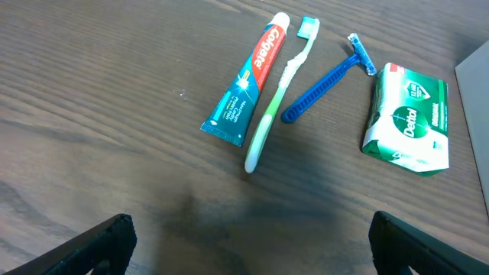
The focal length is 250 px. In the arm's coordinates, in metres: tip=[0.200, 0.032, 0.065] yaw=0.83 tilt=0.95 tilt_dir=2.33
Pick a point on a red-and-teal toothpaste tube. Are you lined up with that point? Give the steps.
Red-and-teal toothpaste tube: at (226, 124)
Where the gripper would land if it went straight down: (231, 243)
Offset right in the picture: about -0.008 m
Offset up in the picture: about 0.085 m
Picture right, in the arm's axes = (cos(yaw), sin(yaw)) = (cos(0.83), sin(0.83)) = (0.675, 0.738)
Picture up, in the arm's axes = (-sin(yaw), cos(yaw)) = (-0.738, 0.675)
Move = offset right * picture right + offset up * picture up = -0.008 * (0.675, 0.738) + 0.085 * (-0.738, 0.675) = (-0.068, 0.051) m
New position = tip + move = (0.200, 0.032) + (-0.068, 0.051) = (0.132, 0.083) m
Distance to move = sqrt((-0.068)^2 + 0.051^2) = 0.085 m
Lined up (within 0.02 m)? 0.085 >= 0.02, so no
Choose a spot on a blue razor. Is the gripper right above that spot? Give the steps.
Blue razor: at (361, 57)
Where the gripper would land if it went straight down: (231, 243)
Offset right in the picture: about 0.116 m
Offset up in the picture: about 0.165 m
Picture right, in the arm's axes = (cos(yaw), sin(yaw)) = (cos(0.83), sin(0.83)) = (0.675, 0.738)
Picture up, in the arm's axes = (-sin(yaw), cos(yaw)) = (-0.738, 0.675)
Move = offset right * picture right + offset up * picture up = 0.116 * (0.675, 0.738) + 0.165 * (-0.738, 0.675) = (-0.043, 0.197) m
New position = tip + move = (0.200, 0.032) + (-0.043, 0.197) = (0.157, 0.229) m
Distance to move = sqrt((-0.043)^2 + 0.197^2) = 0.202 m
Lined up (within 0.02 m)? 0.202 >= 0.02, so no
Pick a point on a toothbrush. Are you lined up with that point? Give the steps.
Toothbrush: at (309, 27)
Where the gripper would land if it went straight down: (231, 243)
Offset right in the picture: about 0.072 m
Offset up in the picture: about 0.208 m
Picture right, in the arm's axes = (cos(yaw), sin(yaw)) = (cos(0.83), sin(0.83)) = (0.675, 0.738)
Picture up, in the arm's axes = (-sin(yaw), cos(yaw)) = (-0.738, 0.675)
Move = offset right * picture right + offset up * picture up = 0.072 * (0.675, 0.738) + 0.208 * (-0.738, 0.675) = (-0.105, 0.194) m
New position = tip + move = (0.200, 0.032) + (-0.105, 0.194) = (0.095, 0.226) m
Distance to move = sqrt((-0.105)^2 + 0.194^2) = 0.221 m
Lined up (within 0.02 m)? 0.221 >= 0.02, so no
